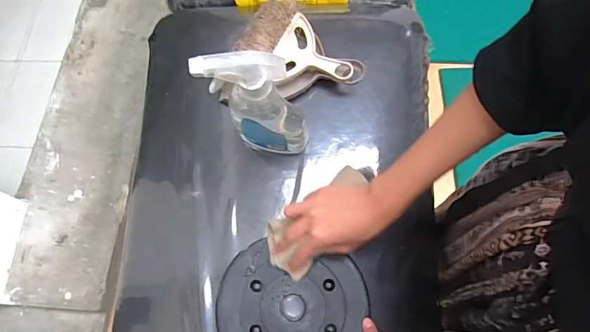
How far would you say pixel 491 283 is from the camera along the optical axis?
0.42 meters

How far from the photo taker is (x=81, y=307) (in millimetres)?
1103

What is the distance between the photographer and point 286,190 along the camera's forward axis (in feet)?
1.89

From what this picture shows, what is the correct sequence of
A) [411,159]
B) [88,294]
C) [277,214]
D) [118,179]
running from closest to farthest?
[411,159] → [277,214] → [88,294] → [118,179]

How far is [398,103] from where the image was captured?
62.2cm

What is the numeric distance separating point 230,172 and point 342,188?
0.18 meters

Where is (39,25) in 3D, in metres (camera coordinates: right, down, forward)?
(-1.097, -0.602, 1.819)

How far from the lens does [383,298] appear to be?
55.4 cm

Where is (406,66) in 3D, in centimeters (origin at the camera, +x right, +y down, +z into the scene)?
(17.4, -15.5, 66.2)

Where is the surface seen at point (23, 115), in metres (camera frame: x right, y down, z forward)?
(-1.065, -0.200, 1.661)

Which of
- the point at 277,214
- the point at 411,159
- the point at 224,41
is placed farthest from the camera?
the point at 224,41

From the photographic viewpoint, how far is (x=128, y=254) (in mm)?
602

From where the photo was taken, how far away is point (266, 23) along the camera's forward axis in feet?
2.04

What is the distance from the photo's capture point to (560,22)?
11.95 inches

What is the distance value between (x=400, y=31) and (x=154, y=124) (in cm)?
43.4

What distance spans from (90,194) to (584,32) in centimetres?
124.3

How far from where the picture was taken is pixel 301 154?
0.59 meters

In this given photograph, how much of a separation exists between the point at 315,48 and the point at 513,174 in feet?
1.03

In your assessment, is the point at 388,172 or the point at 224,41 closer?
the point at 388,172

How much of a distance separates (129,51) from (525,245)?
1.37 meters

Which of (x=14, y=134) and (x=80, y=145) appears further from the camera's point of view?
(x=14, y=134)

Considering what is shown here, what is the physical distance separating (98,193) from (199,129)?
752mm

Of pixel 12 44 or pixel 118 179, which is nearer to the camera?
pixel 118 179
